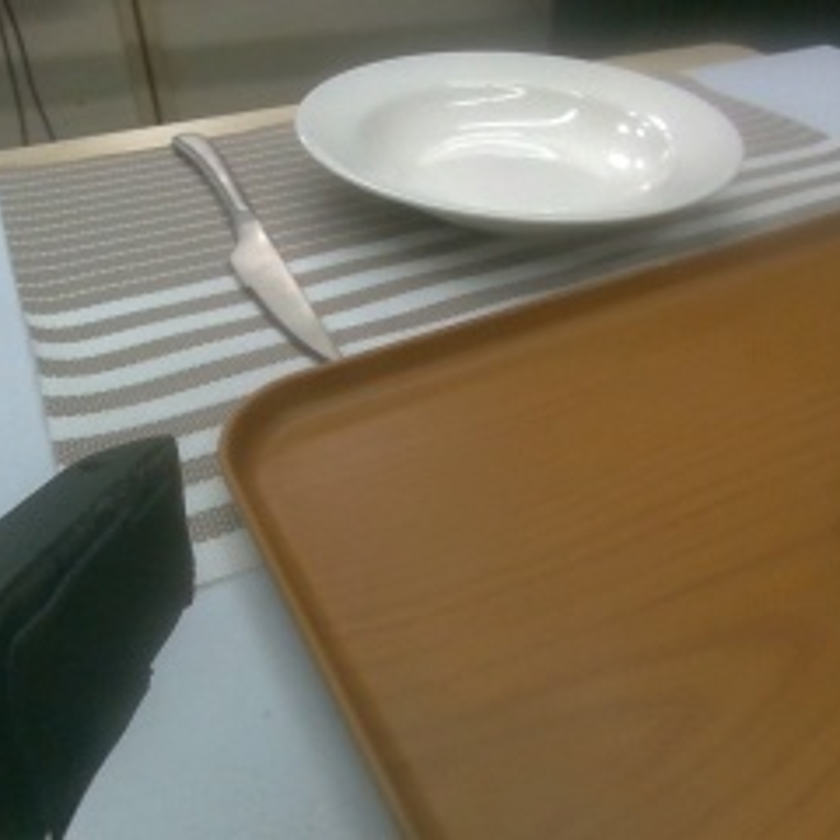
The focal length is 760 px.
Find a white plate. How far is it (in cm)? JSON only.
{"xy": [512, 141], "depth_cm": 40.8}
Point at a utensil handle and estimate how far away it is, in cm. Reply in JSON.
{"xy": [194, 148], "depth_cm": 40.1}
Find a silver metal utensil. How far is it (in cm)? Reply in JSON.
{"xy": [260, 267], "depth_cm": 31.5}
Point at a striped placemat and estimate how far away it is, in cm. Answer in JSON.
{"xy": [155, 344], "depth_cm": 27.5}
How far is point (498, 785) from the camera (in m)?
0.161
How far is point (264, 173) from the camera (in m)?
0.390
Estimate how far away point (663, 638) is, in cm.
18.8
